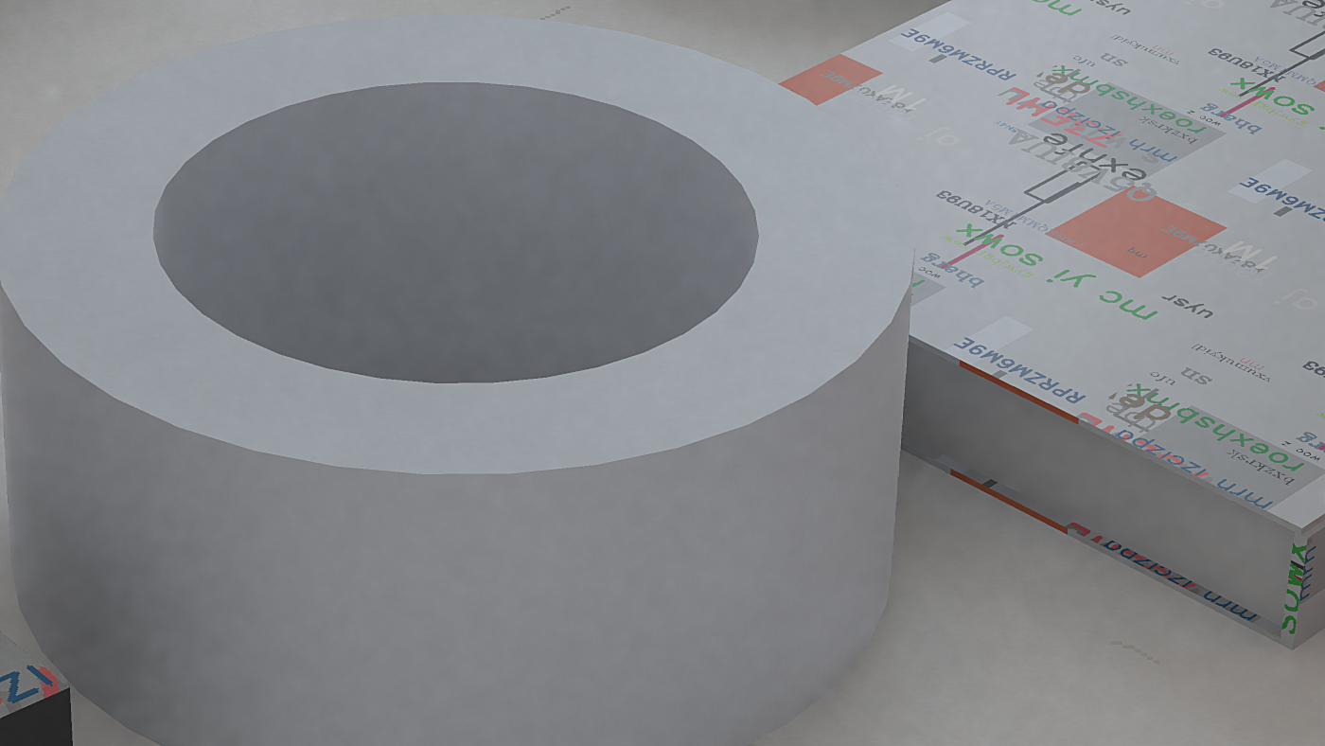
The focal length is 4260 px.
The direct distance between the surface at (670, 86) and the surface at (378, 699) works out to 4.2 inches.
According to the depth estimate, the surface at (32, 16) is 26.9 inches from the camera.
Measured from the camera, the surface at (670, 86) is 22.4 inches away.
